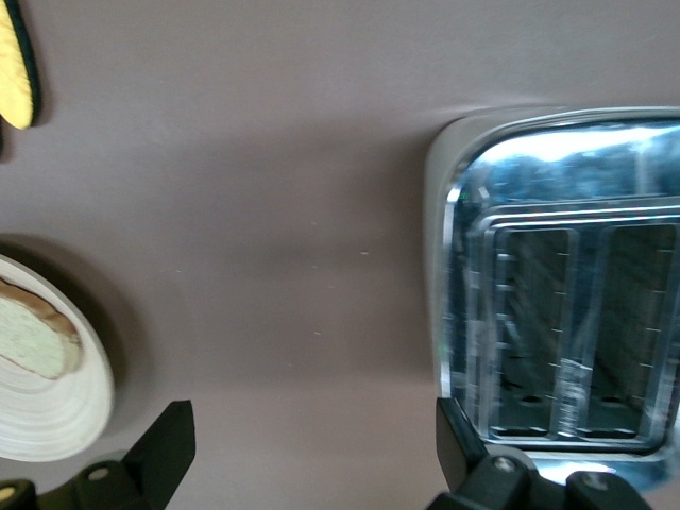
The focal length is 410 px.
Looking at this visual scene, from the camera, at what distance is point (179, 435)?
0.136 metres

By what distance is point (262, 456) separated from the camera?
0.549 metres

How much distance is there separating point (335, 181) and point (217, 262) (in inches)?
6.43

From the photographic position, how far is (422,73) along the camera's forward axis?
1.196 feet

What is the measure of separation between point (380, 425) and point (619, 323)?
0.317 meters

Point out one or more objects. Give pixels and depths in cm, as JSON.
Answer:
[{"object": "silver two-slot toaster", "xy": [564, 286], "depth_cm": 22.7}]

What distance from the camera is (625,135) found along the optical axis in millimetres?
198

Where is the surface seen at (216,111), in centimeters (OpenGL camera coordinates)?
(-12.4, 14.3, -40.1)

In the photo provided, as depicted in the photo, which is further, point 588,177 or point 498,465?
point 588,177

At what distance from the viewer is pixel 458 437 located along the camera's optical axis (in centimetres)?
12.0

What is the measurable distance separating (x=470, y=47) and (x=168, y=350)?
18.47 inches

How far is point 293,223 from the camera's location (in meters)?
0.430

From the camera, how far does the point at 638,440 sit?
10.09 inches

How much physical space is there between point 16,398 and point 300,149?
0.513 metres

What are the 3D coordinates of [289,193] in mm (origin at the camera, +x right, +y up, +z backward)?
(-54, 64, -419)

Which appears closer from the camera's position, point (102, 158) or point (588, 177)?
point (588, 177)

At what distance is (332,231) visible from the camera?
1.400 ft
